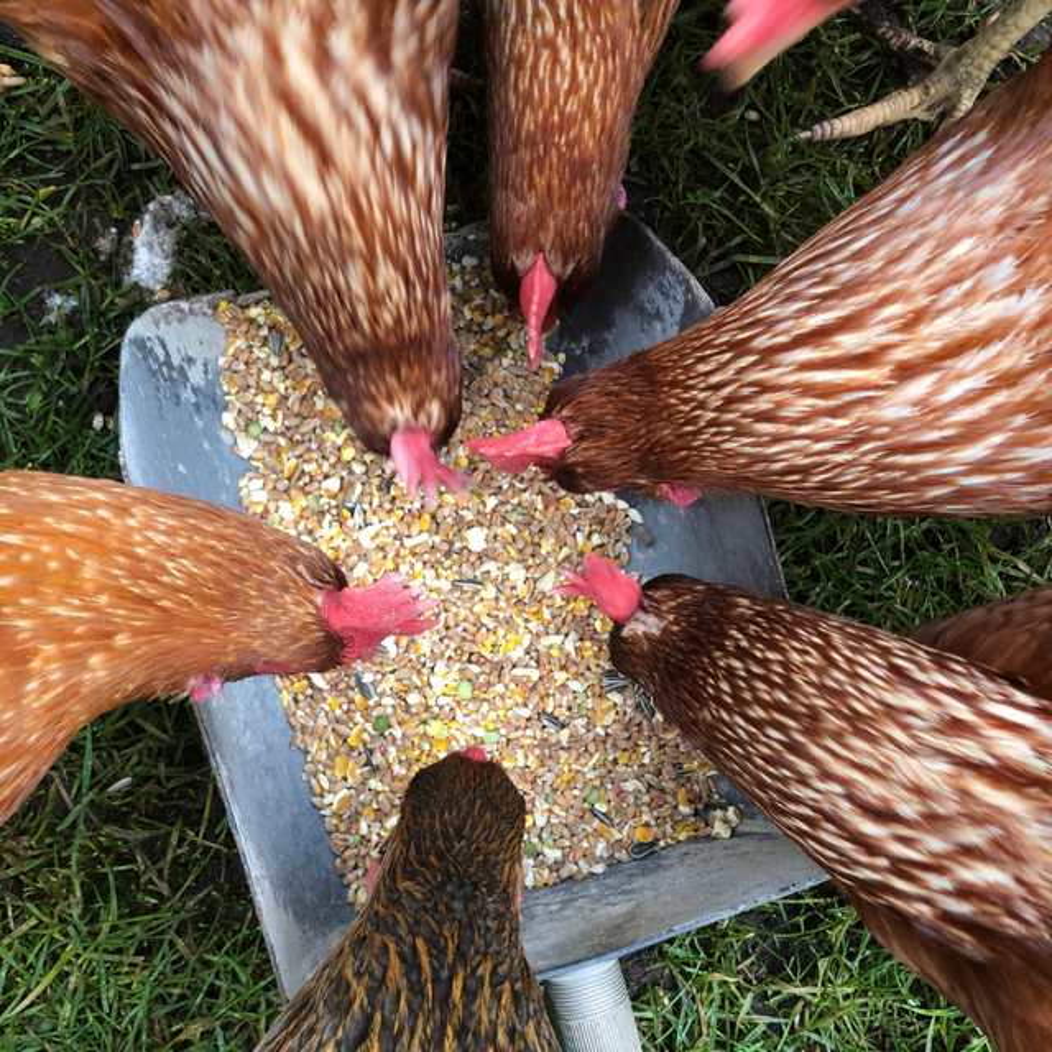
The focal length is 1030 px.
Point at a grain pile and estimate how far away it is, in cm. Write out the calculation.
Position in the image: (485, 610)
Opposite edges: (268, 304), (604, 867)
Apparent size = √((604 - 268)² + (867 - 304)²) = 656 px
True size ≈ 30.0 cm
Depth = focal length · true size / apparent size = 1030 · 30.0 / 656 = 47.1 cm
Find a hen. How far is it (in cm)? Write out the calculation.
Position in the image: (870, 776)
Opposite edges: (589, 559), (1047, 944)
Apparent size = √((1047 - 589)² + (944 - 559)²) = 598 px
True size ≈ 20.9 cm
Depth = focal length · true size / apparent size = 1030 · 20.9 / 598 = 36.0 cm
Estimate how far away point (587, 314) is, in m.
0.479
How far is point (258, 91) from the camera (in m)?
0.336
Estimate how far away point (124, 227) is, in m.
0.490
